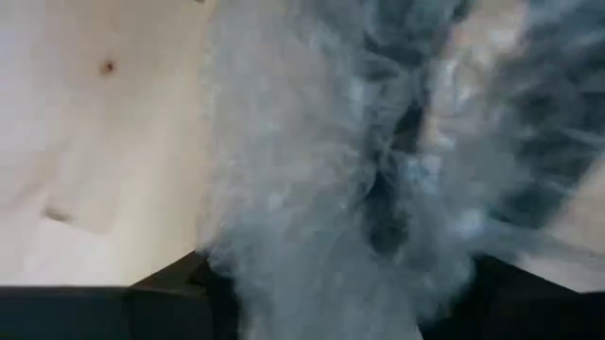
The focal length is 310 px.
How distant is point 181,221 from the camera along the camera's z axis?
0.206 metres

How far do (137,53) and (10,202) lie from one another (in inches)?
4.90

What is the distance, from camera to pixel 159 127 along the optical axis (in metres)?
0.204

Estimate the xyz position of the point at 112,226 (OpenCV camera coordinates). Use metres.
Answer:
(-0.127, 0.035, 0.200)

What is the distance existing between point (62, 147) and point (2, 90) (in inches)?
1.97

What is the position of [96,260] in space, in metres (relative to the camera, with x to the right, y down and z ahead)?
(-0.137, 0.058, 0.199)

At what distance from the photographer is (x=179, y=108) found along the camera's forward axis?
0.675 ft

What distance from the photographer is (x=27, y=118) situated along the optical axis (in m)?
0.194

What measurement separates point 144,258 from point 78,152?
0.266ft

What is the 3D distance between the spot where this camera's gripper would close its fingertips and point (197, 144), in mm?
134

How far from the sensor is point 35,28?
0.195m

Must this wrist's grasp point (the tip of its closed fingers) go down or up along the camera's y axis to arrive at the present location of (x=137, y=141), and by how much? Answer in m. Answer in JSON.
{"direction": "up", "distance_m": 0.040}

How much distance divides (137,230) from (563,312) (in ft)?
0.715

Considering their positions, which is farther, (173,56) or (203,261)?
(173,56)

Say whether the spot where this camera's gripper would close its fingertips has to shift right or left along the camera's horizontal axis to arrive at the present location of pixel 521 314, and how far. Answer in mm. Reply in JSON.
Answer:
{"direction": "right", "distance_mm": 27}

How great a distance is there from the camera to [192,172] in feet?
0.678

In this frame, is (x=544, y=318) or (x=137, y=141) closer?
(x=544, y=318)

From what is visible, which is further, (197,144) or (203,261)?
(197,144)

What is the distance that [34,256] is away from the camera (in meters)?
0.194

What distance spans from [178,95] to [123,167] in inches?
2.36

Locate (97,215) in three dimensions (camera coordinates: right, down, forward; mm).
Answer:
(-136, 28, 199)

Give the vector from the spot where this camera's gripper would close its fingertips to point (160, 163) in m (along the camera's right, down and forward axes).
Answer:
(-0.107, -0.025, 0.095)

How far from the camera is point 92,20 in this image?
199 millimetres

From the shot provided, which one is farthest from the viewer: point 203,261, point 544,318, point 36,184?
point 36,184

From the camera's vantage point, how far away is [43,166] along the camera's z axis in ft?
0.640

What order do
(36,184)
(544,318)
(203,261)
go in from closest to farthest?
(544,318), (203,261), (36,184)

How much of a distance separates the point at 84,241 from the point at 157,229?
0.046 meters
